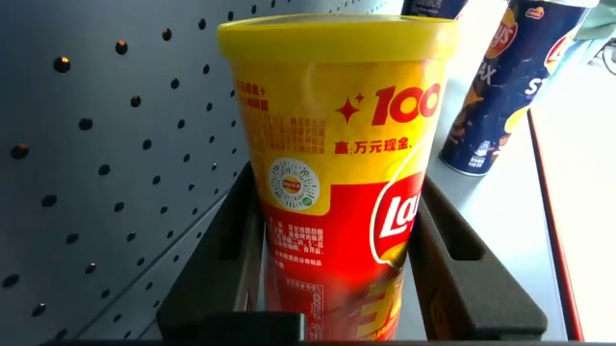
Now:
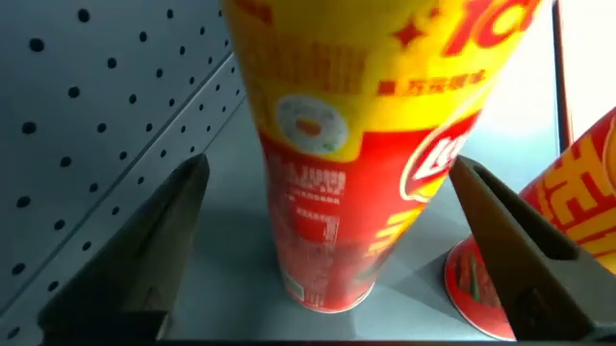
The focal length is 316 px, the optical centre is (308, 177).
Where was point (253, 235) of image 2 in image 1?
out of view
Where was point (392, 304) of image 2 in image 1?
out of view
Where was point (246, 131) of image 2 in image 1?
hidden
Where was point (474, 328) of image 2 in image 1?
out of view
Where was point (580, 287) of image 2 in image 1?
on the gripper
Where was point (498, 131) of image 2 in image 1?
hidden
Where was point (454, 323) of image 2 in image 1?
out of view
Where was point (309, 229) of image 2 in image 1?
on the gripper
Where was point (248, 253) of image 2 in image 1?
out of view
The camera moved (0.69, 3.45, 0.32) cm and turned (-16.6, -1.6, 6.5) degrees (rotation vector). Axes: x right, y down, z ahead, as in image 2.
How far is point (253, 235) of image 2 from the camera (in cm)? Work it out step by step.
Same point in image 1: out of view, so can't triangulate
Depth ~ 24.2 cm
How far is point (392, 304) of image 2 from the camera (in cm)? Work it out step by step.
Same point in image 1: out of view, so can't triangulate
Depth ~ 21.3 cm
